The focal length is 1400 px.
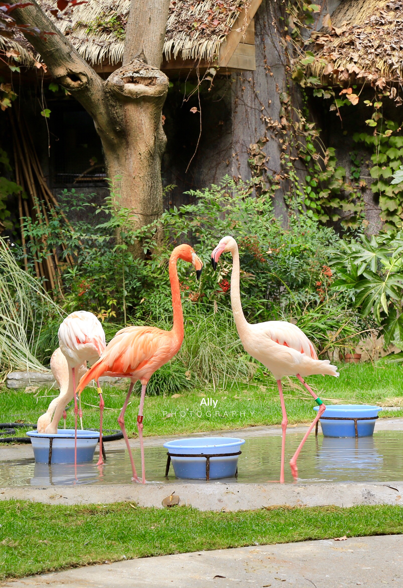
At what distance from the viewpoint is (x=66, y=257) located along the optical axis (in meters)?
23.2

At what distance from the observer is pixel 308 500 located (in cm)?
766

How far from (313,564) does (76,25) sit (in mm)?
16937

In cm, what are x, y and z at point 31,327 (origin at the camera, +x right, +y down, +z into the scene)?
(-241, 47, 1986)

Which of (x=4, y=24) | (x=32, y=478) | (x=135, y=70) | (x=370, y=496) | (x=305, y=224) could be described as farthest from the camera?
(x=305, y=224)

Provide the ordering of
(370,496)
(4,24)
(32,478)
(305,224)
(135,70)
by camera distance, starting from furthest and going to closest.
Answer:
1. (305,224)
2. (135,70)
3. (32,478)
4. (370,496)
5. (4,24)

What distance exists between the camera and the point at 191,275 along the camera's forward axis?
19797 mm

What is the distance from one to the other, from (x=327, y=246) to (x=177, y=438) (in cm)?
1115

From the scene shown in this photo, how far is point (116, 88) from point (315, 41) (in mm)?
7478

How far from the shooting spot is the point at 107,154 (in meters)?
20.2

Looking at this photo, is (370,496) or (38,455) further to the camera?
(38,455)

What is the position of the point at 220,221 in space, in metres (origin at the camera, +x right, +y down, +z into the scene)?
(0.27, -1.04, 19.94)

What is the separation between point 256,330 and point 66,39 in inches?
354

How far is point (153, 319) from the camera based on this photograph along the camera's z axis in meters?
19.4

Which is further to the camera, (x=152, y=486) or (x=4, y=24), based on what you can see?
(x=152, y=486)

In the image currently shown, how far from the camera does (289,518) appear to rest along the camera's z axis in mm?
7062

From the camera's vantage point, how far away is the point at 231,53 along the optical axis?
20.4m

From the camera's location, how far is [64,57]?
57.8ft

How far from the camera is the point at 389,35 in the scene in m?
23.8

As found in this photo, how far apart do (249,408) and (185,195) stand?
9568 millimetres

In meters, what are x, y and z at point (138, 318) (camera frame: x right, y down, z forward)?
(-0.88, 0.34, 19.53)

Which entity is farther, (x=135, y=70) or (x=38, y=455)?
(x=135, y=70)

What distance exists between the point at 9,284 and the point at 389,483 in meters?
11.2
